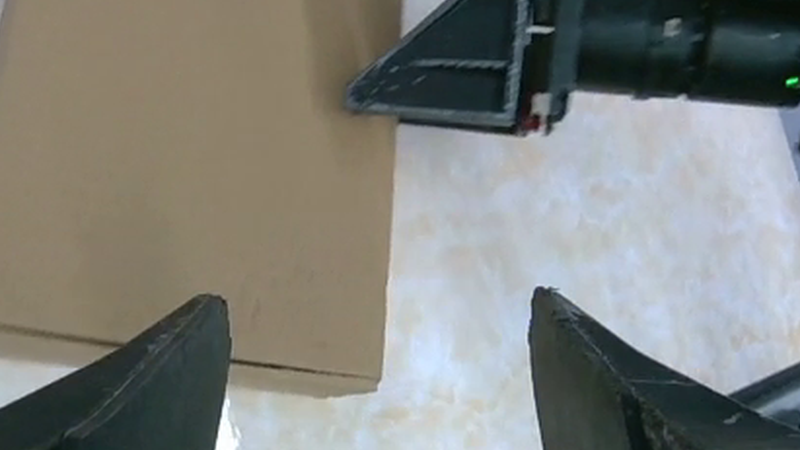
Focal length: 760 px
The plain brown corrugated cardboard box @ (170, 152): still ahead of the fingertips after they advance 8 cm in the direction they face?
yes
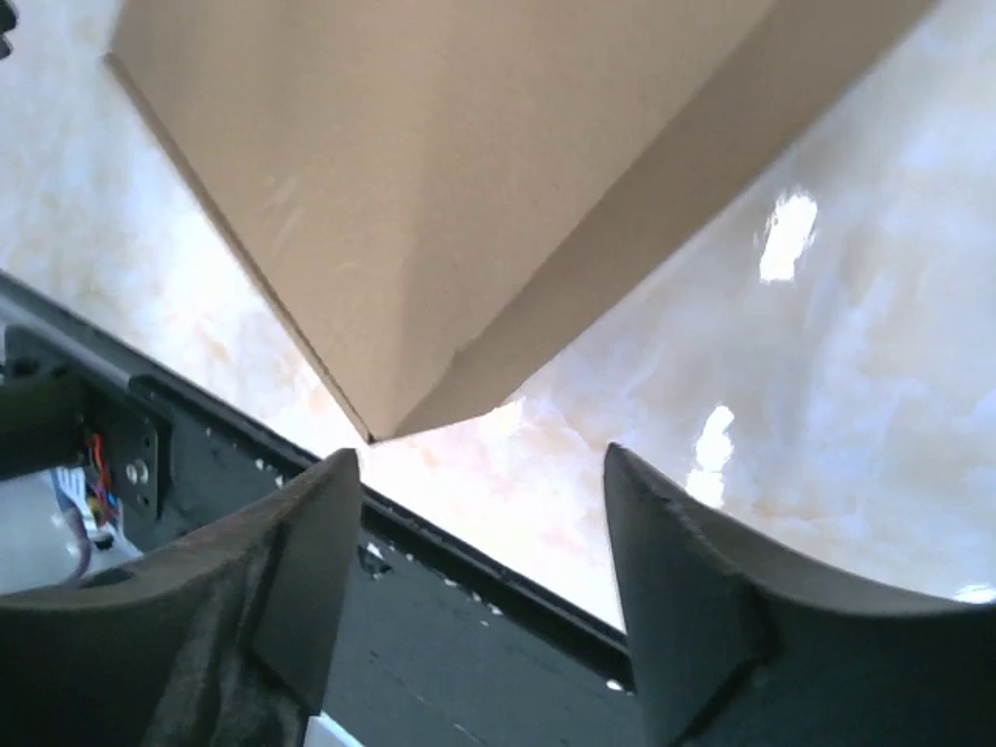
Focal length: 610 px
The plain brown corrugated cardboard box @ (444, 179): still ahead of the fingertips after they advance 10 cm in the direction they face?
no
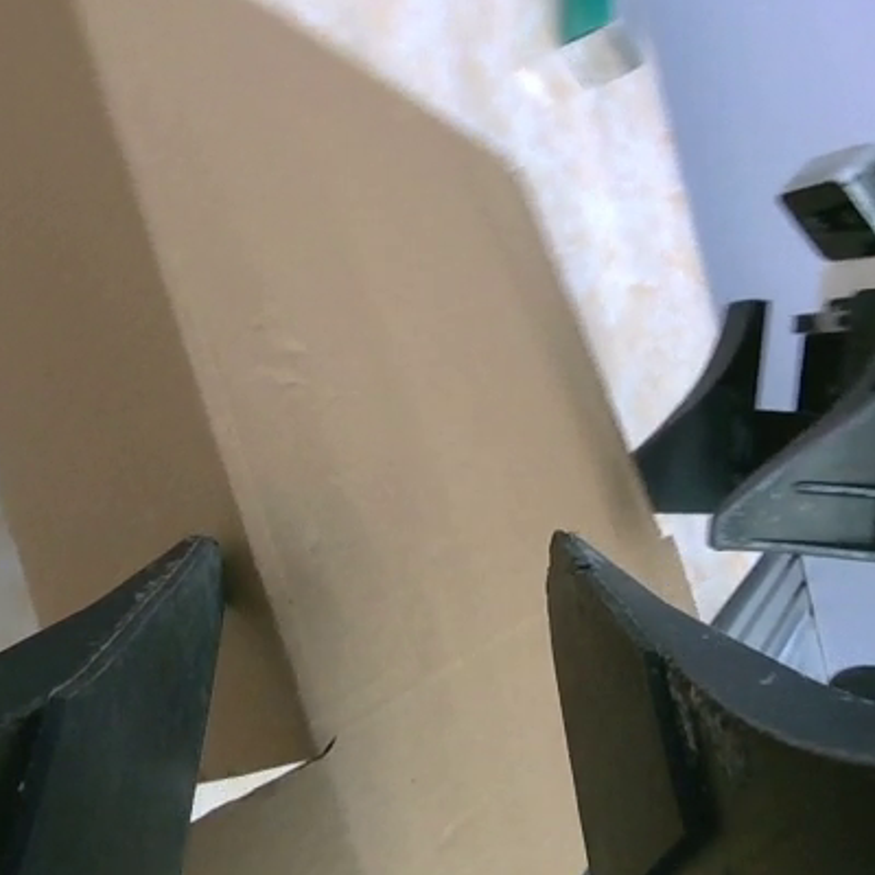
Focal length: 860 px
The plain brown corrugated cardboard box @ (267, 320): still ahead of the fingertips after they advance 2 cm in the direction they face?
yes
